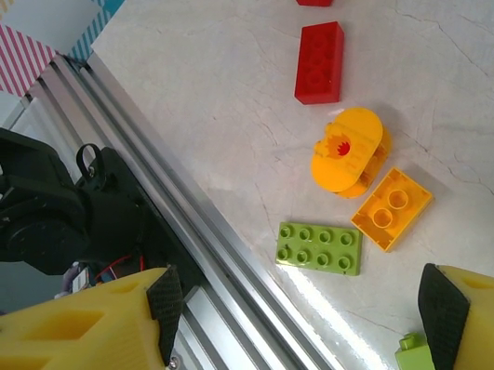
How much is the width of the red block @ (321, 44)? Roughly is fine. It measures about 35 mm.
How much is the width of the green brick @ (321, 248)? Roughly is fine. It measures about 31 mm.
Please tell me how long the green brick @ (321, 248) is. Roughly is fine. Roughly 64 mm.
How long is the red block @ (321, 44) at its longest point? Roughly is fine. I make the red block @ (321, 44) about 65 mm.
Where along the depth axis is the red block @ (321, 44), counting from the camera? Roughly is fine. Its depth is about 296 mm.
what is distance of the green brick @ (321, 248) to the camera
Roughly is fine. It's about 265 mm away.
